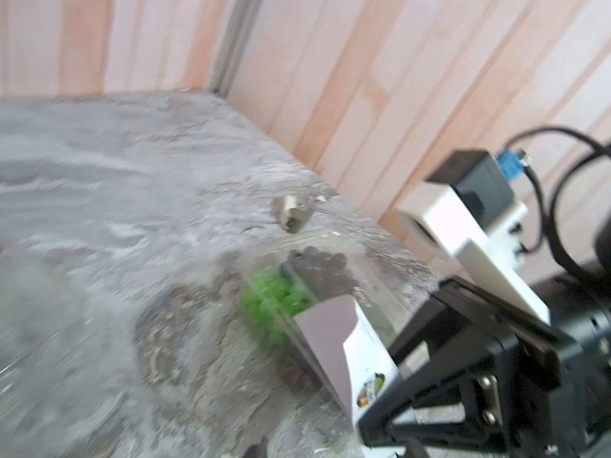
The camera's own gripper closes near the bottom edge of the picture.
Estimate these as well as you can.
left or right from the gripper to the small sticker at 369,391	Right
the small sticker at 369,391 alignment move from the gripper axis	19 millimeters to the right, 66 millimeters down
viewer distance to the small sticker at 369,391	198 millimeters
